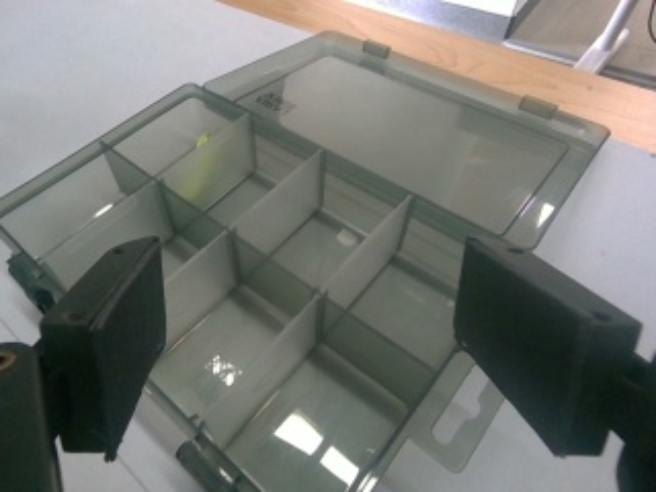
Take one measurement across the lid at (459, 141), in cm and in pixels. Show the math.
Actual size ≈ 20.2 cm
Opposite edges: (269, 57), (569, 190)
Apparent size = sqrt((569 - 269)^2 + (190 - 57)^2) = 328 px
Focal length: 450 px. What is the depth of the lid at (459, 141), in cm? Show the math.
Depth = focal length * actual size / apparent size = 450 * 20.2 / 328 = 27.7 cm
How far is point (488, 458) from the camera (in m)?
0.166
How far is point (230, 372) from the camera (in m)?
0.192
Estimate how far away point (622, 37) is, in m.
1.439
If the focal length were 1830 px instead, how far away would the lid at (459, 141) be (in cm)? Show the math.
Depth = focal length * actual size / apparent size = 1830 * 20.2 / 328 = 112.7 cm
